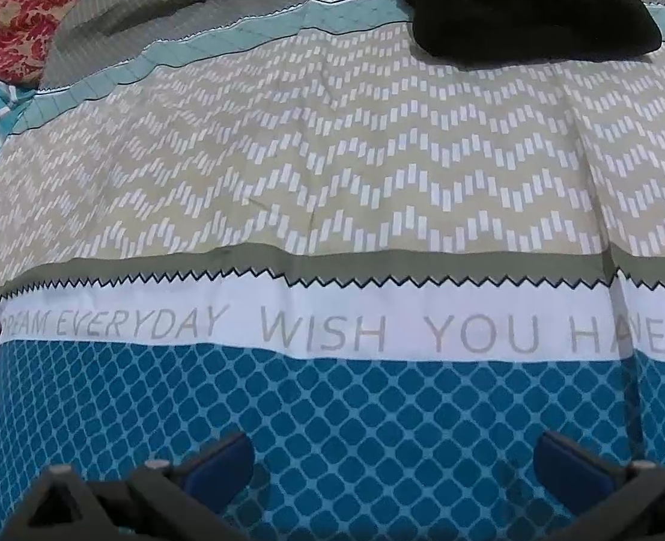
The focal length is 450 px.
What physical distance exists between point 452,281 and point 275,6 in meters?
0.433

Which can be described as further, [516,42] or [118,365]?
[516,42]

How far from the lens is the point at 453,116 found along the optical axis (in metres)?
0.290

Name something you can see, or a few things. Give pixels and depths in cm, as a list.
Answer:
- patterned bedspread (388,171): 27.1 cm

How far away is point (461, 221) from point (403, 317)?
0.218 ft

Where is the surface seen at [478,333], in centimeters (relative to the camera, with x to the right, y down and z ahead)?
(6.8, 2.9, 20.0)

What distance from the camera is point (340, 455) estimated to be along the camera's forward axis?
7.14 inches

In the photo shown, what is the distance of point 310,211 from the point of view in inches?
10.45

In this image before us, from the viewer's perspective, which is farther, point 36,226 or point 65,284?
point 36,226

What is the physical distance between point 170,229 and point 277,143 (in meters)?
0.092

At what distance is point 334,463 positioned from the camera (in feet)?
0.590

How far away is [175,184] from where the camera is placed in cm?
30.9

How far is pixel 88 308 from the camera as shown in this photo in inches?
10.30

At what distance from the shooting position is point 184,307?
24.2cm

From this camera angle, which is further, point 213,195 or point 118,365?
point 213,195

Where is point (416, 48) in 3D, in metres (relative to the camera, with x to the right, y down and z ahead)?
(0.065, -0.193, 0.350)

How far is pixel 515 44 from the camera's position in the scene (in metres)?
0.301

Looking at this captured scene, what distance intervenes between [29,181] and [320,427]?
0.434 metres
